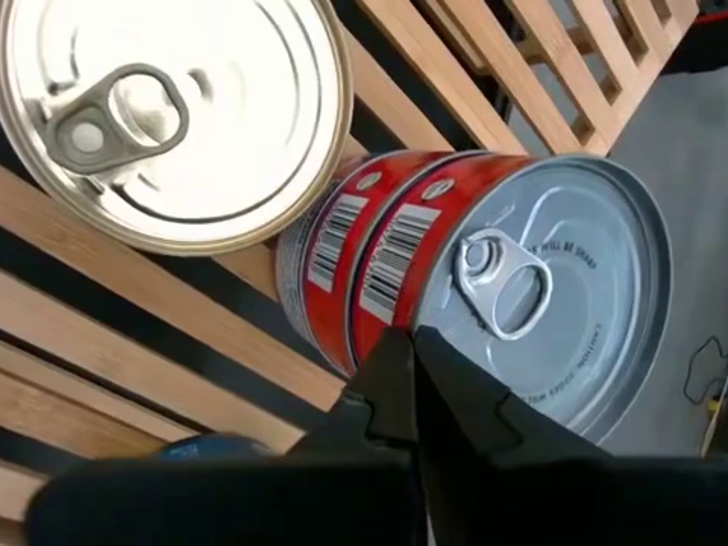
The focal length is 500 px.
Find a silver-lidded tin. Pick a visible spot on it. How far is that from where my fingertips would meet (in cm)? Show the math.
Where the fingertips would meet: pixel (401, 357), depth ≈ 10.9 cm
Silver-lidded tin: pixel (172, 100), depth ≈ 12.3 cm
Ahead = object depth - fingertip depth = 12.3 - 10.9 = 1.4 cm
Right of the fingertips ≈ -5.6 cm
Down from the fingertips ≈ -6.1 cm
Straight-line distance = √(ahead² + right² + down²) = √(1.4² + (-5.6)² + (-6.1)²) = 8.4 cm
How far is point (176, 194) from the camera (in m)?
0.13
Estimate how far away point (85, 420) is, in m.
0.17
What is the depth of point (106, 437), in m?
0.17
